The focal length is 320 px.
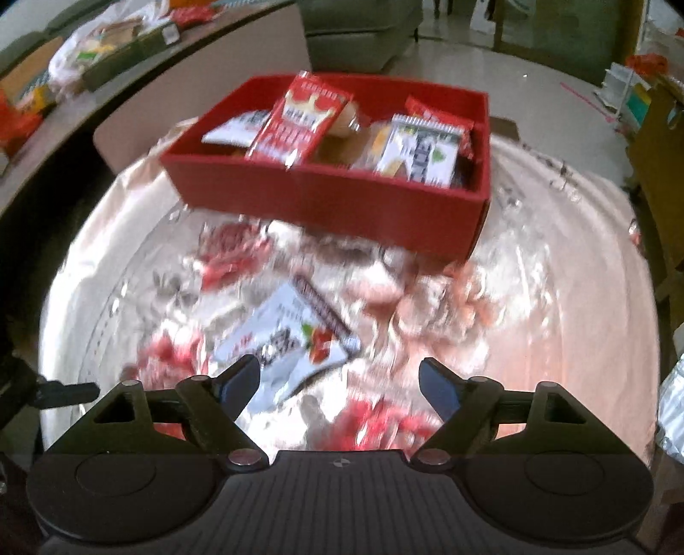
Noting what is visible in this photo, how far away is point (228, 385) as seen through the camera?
9.9 centimetres

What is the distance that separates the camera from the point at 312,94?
257mm

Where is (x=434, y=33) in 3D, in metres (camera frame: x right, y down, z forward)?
(0.547, -1.492, 1.359)

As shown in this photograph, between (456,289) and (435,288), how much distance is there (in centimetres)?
1.6

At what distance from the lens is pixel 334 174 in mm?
202

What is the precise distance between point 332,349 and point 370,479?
162mm

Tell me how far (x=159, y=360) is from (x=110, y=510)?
0.220 metres

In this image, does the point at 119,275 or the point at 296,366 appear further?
the point at 119,275

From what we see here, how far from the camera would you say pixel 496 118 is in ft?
1.303

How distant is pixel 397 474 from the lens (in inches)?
2.01

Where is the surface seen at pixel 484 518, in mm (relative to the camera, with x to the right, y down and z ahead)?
(23, 37, 38)

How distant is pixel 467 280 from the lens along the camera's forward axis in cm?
22.8

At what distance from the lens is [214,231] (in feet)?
0.918

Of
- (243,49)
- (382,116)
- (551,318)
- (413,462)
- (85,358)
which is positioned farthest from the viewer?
(243,49)

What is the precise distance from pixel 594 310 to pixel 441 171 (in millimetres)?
170

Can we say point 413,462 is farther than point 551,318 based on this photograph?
No

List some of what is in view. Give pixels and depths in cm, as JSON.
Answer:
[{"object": "curved grey counter", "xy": [141, 81], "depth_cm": 30.4}, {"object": "red crown-printed packet", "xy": [304, 120], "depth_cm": 25.9}, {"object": "loose white packet", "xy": [291, 342], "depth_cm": 21.4}, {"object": "red box", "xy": [342, 205], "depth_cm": 22.6}, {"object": "white-and-green packet", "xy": [421, 152], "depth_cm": 22.0}, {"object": "flowered tablecloth", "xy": [556, 265], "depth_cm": 22.6}]

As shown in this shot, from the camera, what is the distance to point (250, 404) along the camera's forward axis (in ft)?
0.665
